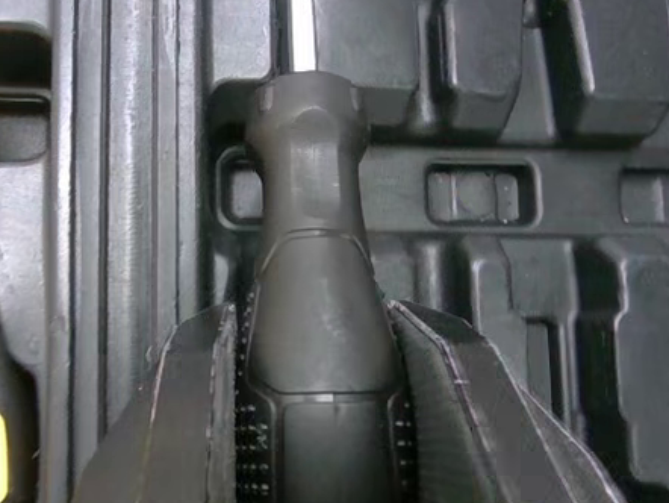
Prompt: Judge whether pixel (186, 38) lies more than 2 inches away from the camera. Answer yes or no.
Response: yes

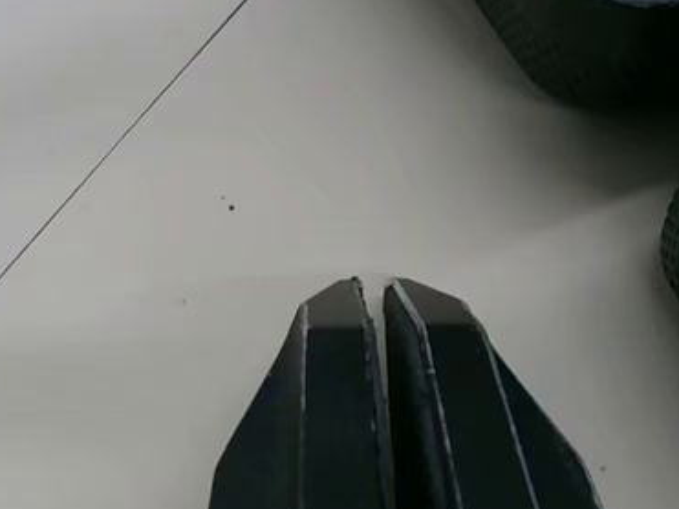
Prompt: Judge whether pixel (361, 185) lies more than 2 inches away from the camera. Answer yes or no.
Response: yes

